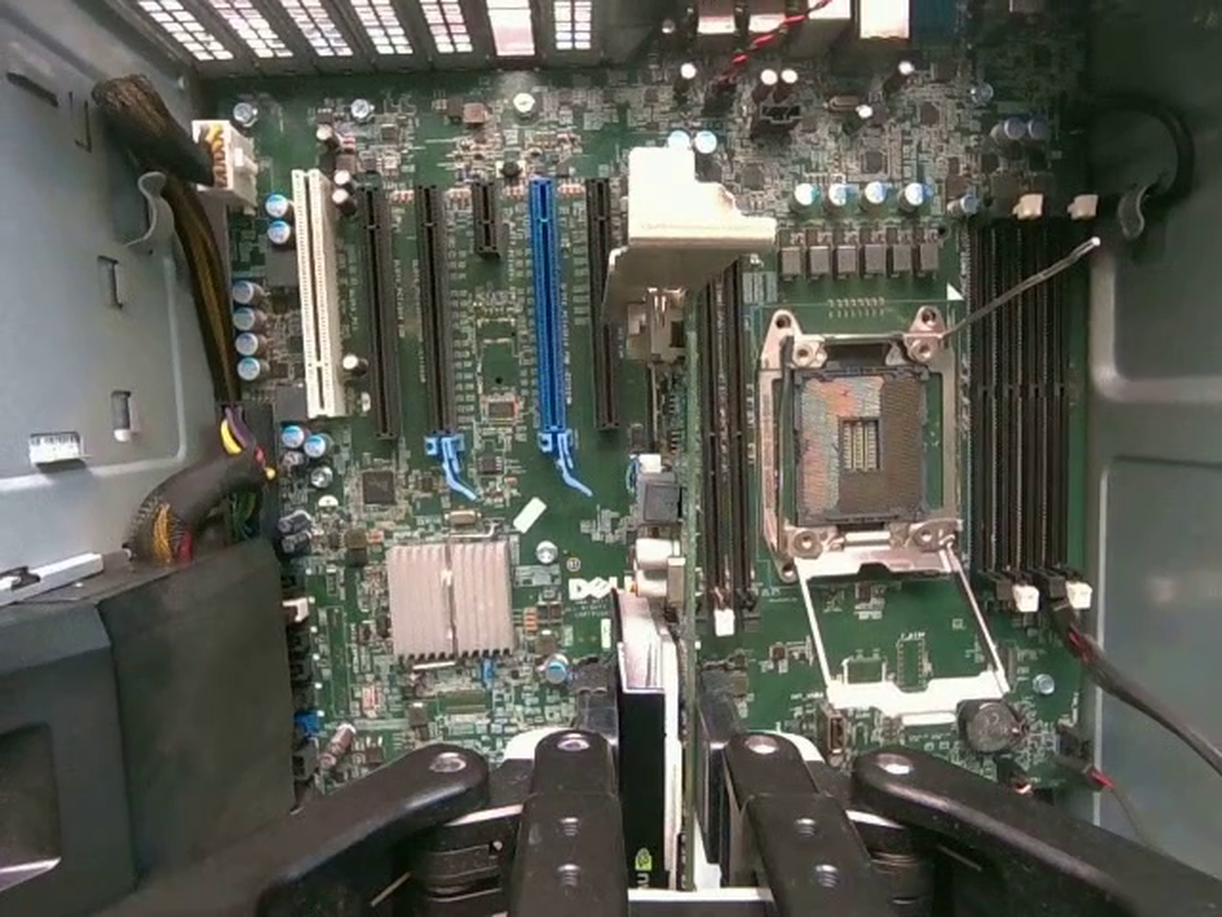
distance camera the CPU socket located at column 858, row 440
I need it in m.
Answer: 0.286 meters
For my lab report, what is the width of the CPU socket located at column 858, row 440 in m?
Answer: 0.076 meters
